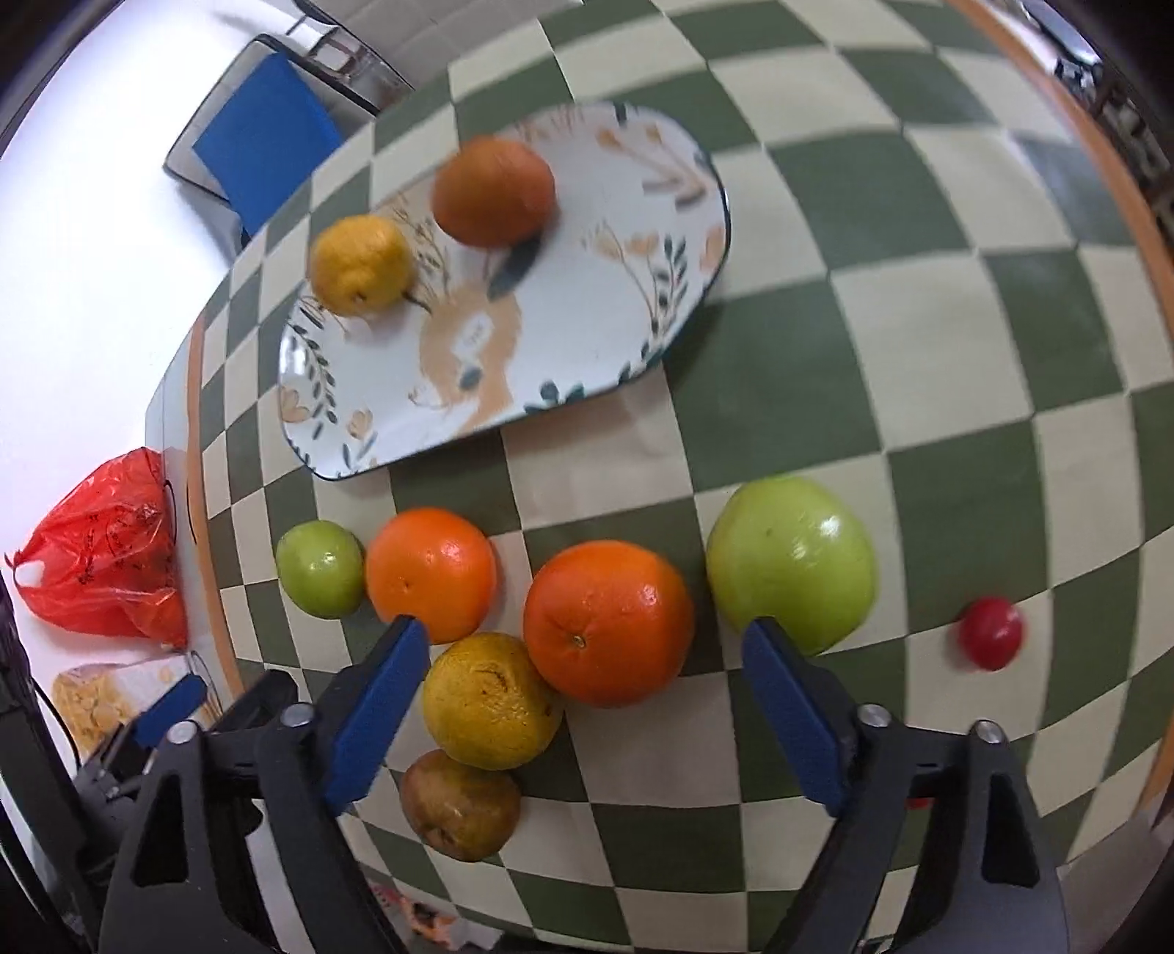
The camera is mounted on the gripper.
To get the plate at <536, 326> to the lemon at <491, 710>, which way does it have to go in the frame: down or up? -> down
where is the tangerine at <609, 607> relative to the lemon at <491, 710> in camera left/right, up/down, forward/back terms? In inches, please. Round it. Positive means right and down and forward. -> 2, -2, 0
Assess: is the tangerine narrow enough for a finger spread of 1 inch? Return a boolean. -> false
